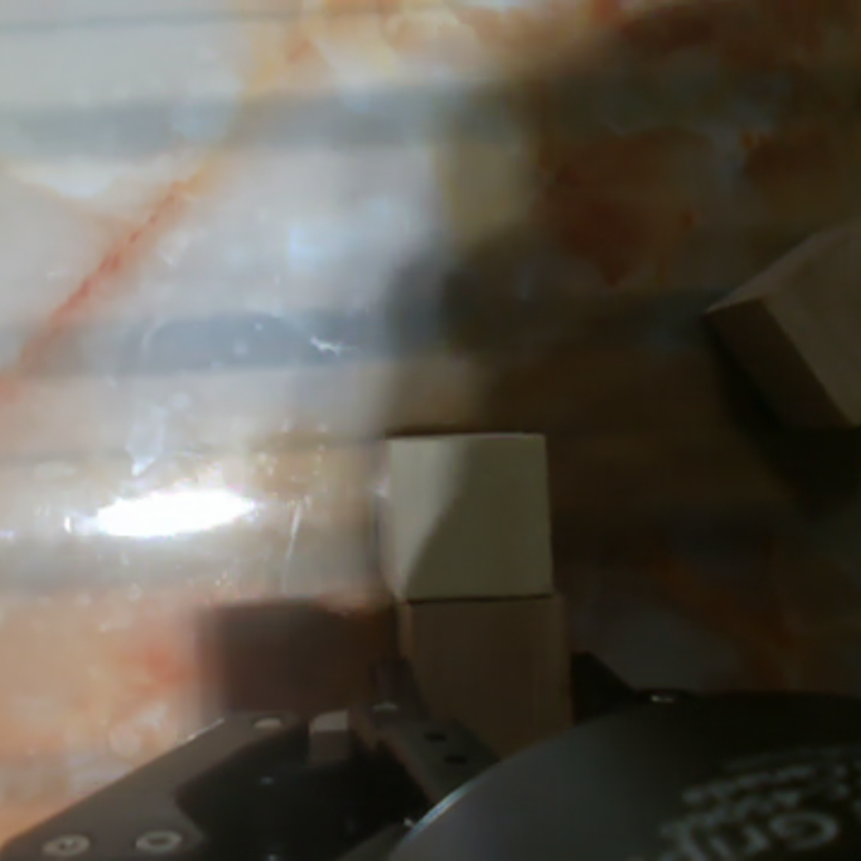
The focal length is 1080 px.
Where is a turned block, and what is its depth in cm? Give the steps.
Pixel: (484, 646)
Endpoints: (417, 680), (567, 673)
Size in pixels = √((567 - 417)² + (680 - 673)²) = 150 px
Real size ≈ 2.8 cm
Distance = focal length × real size / size in pixels = 1080 × 2.8 / 150 = 20.2 cm
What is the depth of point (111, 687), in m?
0.229
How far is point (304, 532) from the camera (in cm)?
22.9
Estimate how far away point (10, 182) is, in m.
0.227
